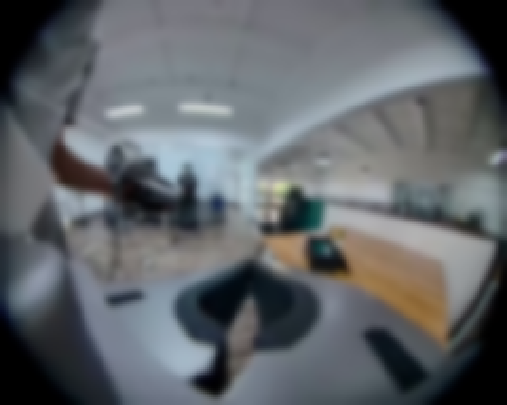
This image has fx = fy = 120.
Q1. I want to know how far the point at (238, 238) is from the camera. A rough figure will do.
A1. around 8 feet

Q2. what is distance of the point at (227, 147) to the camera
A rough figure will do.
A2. around 12 feet

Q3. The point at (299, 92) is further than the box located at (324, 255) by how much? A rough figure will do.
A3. around 5 feet

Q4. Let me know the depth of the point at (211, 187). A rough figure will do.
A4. around 12 feet

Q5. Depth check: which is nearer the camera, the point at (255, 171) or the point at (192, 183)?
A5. the point at (192, 183)

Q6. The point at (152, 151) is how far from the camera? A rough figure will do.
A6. around 10 feet

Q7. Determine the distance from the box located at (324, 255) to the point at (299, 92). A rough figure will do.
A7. around 9 feet

